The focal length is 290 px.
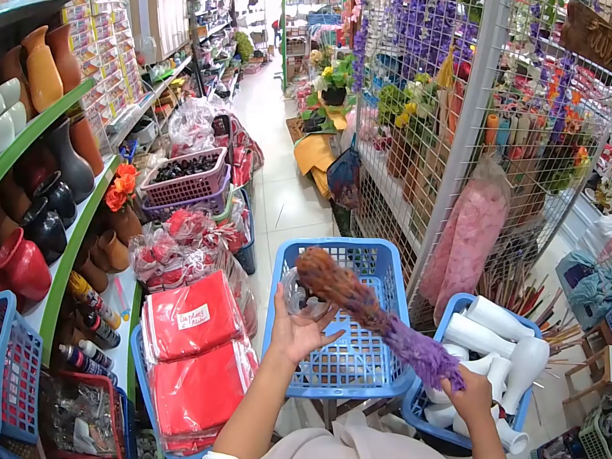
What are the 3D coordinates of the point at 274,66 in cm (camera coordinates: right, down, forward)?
(-79.9, -350.1, 560.4)

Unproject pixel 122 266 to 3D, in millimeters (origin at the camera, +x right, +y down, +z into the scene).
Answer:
(-787, 151, 1053)

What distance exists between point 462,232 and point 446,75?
1.337 ft

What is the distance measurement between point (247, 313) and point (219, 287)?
0.765 metres

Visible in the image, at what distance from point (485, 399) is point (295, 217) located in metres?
1.913

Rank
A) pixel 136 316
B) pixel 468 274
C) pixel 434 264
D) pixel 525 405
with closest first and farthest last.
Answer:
pixel 525 405
pixel 468 274
pixel 434 264
pixel 136 316

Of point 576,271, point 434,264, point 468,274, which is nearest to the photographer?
point 468,274

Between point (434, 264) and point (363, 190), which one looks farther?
point (363, 190)

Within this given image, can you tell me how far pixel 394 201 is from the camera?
1153 millimetres

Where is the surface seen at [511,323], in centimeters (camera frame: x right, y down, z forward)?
(53.0, 25.6, 60.1)

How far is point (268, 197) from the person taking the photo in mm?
2385

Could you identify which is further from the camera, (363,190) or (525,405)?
(363,190)

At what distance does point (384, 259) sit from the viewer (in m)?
0.764

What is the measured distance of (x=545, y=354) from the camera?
484 millimetres

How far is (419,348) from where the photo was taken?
42.3 cm

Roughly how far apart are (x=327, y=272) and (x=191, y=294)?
18.34 inches

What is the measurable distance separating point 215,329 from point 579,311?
213.3 centimetres

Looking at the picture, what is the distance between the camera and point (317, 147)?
2.199 m

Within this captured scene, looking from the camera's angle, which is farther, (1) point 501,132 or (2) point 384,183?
(2) point 384,183

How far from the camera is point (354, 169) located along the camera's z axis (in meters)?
1.540

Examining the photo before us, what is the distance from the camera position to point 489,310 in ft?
2.057

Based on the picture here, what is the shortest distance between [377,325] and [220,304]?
16.28 inches

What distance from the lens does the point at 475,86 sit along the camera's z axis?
46.7 centimetres
